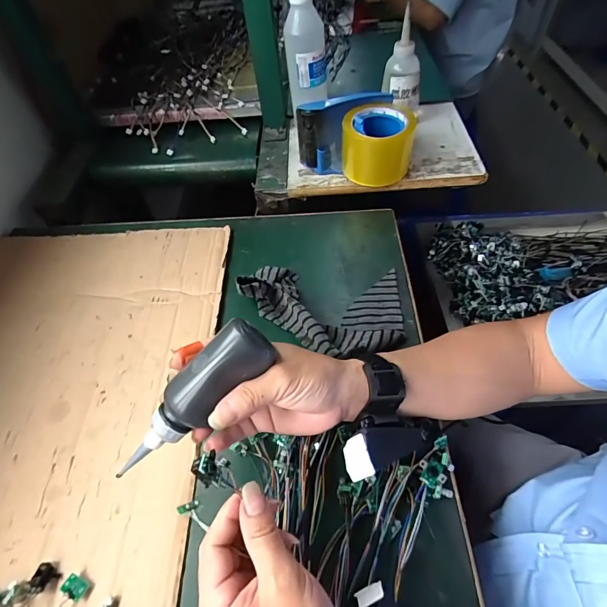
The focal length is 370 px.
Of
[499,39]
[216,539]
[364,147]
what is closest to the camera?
[216,539]

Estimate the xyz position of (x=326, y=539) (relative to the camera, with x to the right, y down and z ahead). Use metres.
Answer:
(0.019, 0.198, 0.312)

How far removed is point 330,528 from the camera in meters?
0.318

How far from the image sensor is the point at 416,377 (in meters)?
0.326

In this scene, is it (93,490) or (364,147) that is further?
(364,147)

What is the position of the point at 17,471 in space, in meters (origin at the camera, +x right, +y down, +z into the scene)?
(-0.280, 0.164, 0.364)

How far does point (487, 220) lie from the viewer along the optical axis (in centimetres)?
80.3

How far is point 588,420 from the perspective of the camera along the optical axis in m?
0.456

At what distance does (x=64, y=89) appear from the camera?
2.099 ft

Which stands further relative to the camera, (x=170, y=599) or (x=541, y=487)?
(x=541, y=487)

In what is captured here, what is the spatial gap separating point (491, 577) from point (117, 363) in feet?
1.468

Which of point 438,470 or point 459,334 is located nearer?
point 438,470

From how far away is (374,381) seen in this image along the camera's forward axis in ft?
1.012

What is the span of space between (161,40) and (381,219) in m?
0.715

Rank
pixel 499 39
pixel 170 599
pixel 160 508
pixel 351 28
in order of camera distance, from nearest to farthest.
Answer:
pixel 170 599
pixel 160 508
pixel 351 28
pixel 499 39

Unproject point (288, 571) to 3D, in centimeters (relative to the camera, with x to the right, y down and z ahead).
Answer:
(-0.9, 16.4, 22.7)

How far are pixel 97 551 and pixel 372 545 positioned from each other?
0.773 ft

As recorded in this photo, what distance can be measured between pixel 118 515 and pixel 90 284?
0.973ft

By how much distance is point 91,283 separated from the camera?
0.501 metres

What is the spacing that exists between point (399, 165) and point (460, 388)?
0.361 meters

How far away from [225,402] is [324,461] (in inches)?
5.40

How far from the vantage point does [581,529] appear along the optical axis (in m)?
0.281

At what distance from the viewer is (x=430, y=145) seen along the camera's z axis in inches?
24.07
